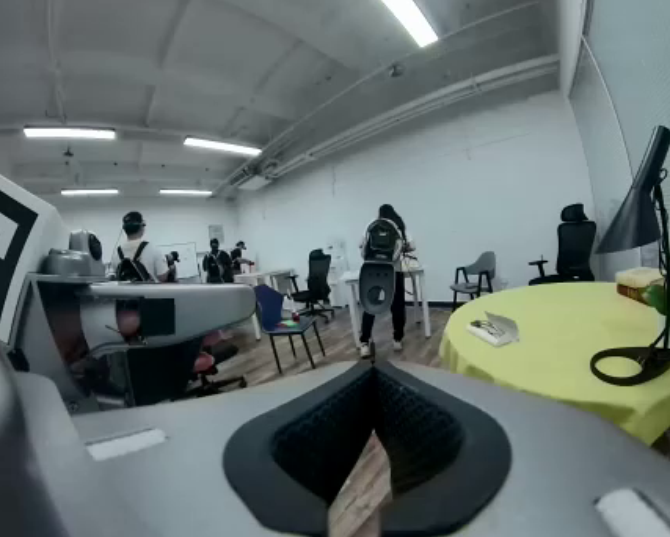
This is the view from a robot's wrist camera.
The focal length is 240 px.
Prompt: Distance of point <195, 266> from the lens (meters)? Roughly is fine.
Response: 6.0

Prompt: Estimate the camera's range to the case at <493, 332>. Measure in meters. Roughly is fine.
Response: 0.7

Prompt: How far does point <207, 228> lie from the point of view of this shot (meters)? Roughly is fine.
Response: 6.2

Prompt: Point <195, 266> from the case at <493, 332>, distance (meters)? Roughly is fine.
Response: 6.8

